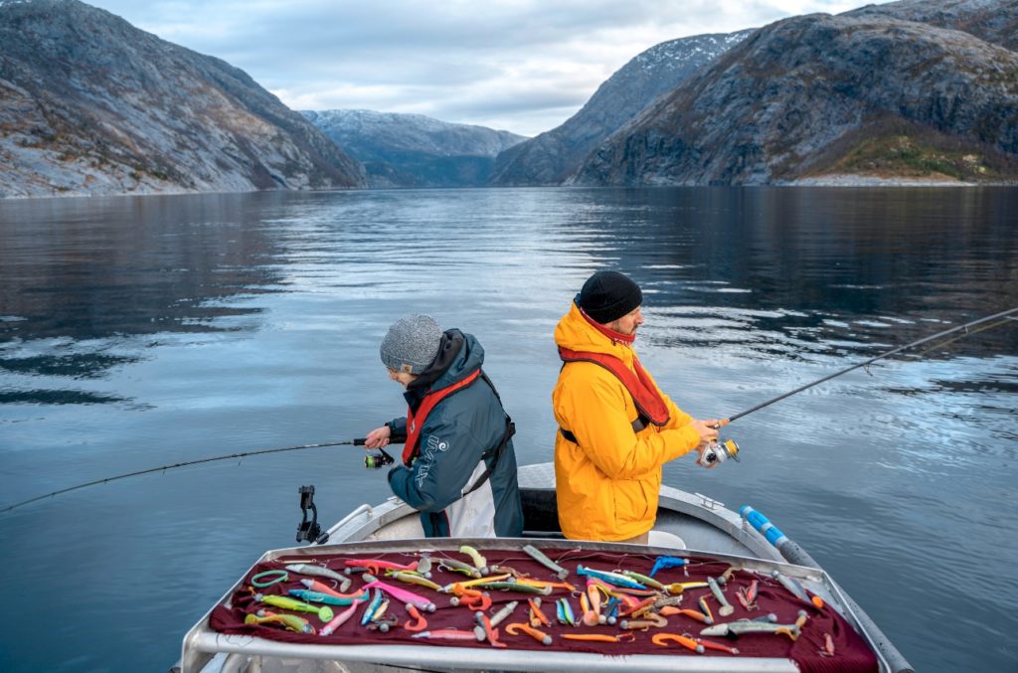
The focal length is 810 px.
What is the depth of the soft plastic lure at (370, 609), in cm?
489.1
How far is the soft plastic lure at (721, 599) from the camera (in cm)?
496.9
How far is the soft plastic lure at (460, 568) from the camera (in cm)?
538.3
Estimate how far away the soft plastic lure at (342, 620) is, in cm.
471.9
